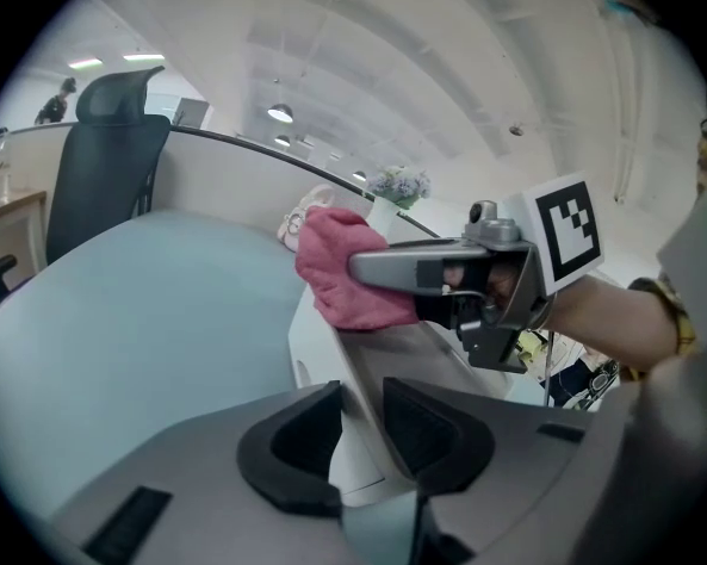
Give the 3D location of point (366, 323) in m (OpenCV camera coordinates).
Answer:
(0.011, 0.034, 0.144)

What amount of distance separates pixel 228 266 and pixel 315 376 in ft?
0.928

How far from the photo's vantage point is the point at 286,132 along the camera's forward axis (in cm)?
420.6

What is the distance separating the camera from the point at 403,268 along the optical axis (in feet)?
0.399

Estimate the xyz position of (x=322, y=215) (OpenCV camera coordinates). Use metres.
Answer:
(-0.028, -0.060, 0.155)

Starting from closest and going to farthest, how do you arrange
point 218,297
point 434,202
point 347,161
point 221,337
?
point 221,337
point 218,297
point 434,202
point 347,161

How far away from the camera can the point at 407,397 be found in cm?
7.5

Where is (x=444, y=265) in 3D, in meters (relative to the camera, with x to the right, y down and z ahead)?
(0.060, -0.012, 0.110)

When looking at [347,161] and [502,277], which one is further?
[347,161]

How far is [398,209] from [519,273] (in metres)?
0.426

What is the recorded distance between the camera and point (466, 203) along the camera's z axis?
11.350 feet

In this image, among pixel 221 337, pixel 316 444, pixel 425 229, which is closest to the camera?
pixel 316 444

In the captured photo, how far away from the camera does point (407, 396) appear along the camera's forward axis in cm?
7.5

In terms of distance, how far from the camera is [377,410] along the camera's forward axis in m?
0.100

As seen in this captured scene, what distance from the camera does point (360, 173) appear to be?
5353 millimetres

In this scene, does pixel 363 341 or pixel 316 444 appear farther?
pixel 363 341

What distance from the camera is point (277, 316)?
0.807 ft

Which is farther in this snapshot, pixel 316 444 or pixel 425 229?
pixel 425 229

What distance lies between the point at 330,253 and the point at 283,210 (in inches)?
20.00

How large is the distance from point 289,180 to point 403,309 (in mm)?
565

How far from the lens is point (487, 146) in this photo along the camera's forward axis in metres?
2.750

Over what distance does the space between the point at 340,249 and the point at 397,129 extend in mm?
5035

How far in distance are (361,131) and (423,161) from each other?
1818 mm
